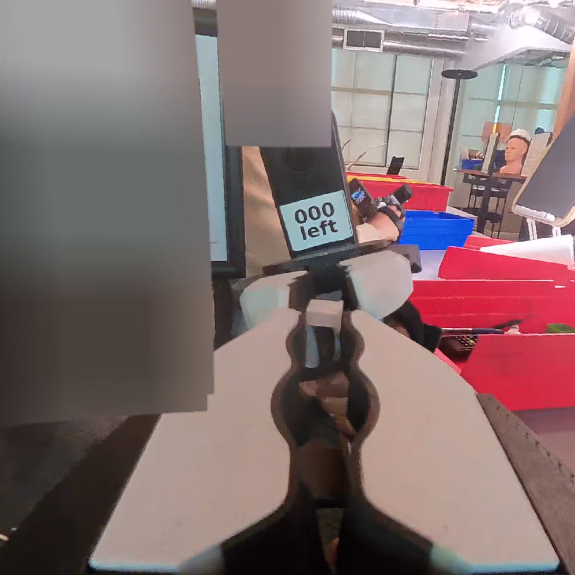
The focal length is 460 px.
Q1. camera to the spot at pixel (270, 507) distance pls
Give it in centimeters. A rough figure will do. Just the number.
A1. 7

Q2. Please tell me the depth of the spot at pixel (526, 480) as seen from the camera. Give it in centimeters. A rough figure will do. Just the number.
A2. 7

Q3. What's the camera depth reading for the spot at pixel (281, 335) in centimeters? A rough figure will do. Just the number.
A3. 11

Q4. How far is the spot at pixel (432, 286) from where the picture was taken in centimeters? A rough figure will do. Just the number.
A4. 66

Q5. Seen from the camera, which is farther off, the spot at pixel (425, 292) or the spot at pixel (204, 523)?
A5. spot at pixel (425, 292)

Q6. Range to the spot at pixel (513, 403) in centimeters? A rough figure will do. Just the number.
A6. 50

